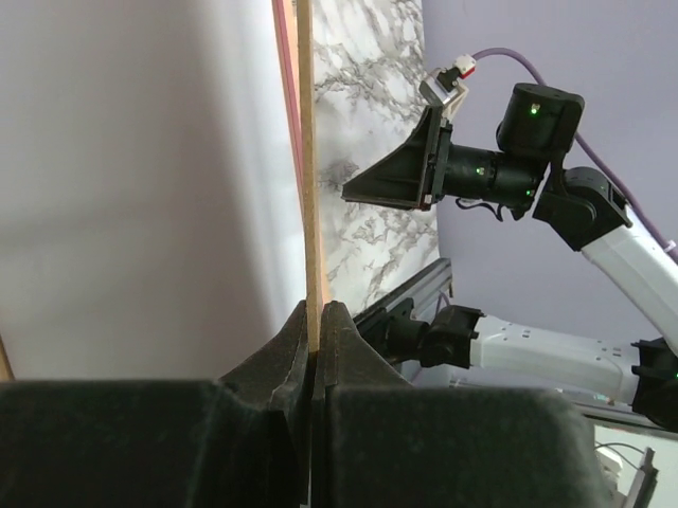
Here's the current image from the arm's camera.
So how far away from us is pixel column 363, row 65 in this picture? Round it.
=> 24 inches, roughly.
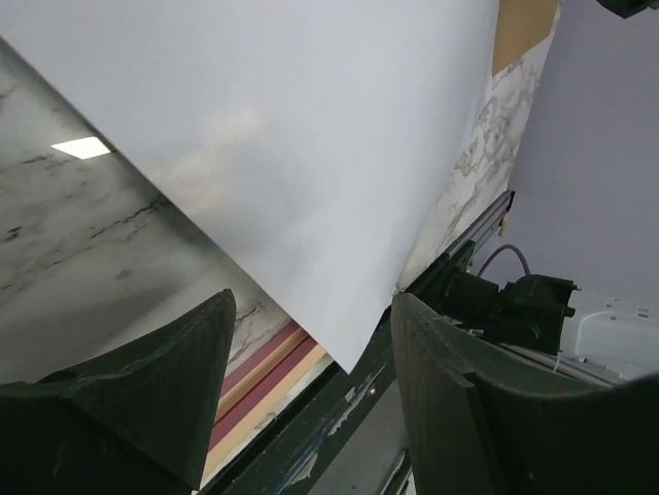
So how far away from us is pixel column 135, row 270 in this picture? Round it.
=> 5 inches, roughly.
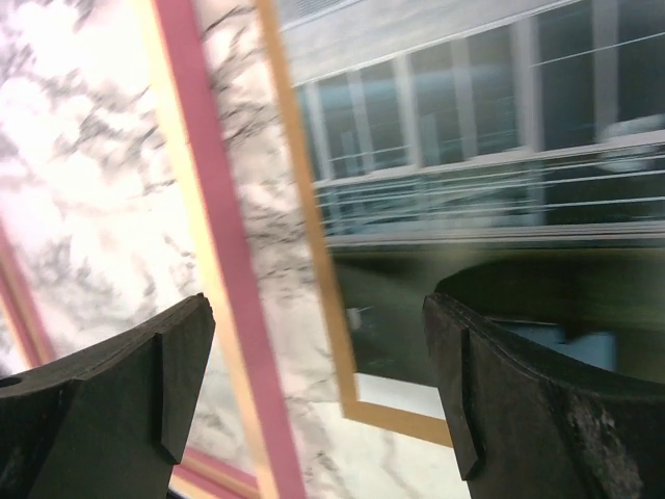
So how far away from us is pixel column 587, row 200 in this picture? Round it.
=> 4 inches, roughly.
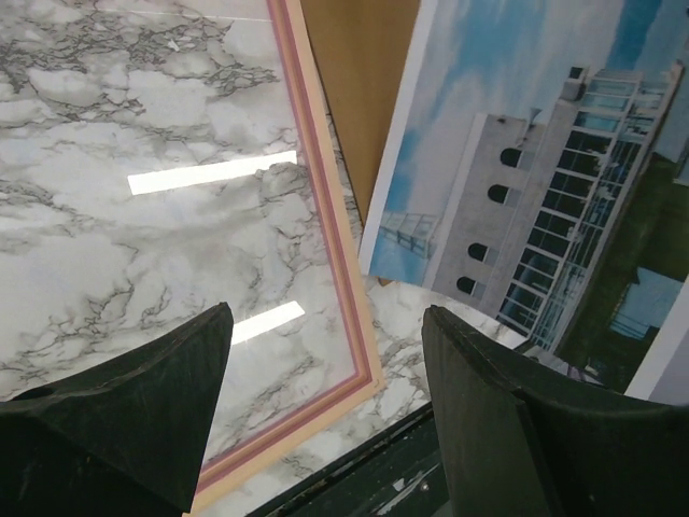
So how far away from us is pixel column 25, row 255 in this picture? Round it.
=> 11 inches, roughly.
